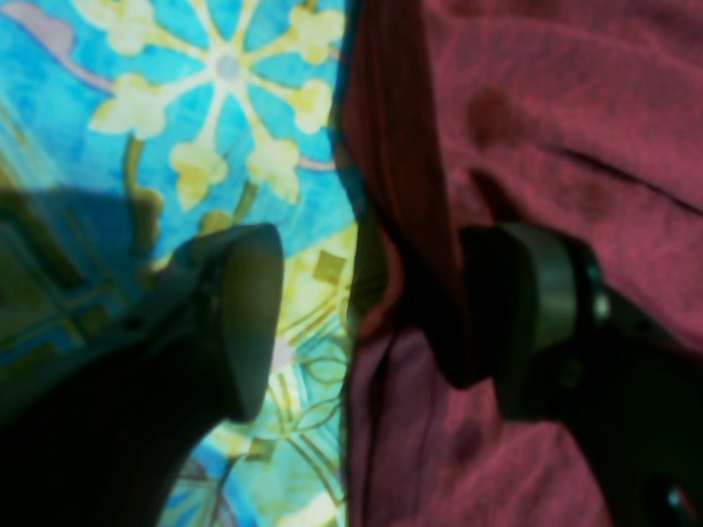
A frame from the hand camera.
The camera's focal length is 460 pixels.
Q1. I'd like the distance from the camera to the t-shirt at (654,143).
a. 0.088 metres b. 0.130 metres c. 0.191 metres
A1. b

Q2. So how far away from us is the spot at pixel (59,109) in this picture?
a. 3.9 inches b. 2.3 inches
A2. a

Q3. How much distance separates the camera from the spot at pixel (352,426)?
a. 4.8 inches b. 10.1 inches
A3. a

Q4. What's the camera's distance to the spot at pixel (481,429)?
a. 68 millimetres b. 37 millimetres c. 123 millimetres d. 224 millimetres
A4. c

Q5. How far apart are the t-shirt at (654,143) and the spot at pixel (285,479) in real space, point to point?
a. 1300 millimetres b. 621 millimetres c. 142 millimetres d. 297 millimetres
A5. c

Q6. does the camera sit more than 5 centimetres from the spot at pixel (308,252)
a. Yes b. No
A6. a

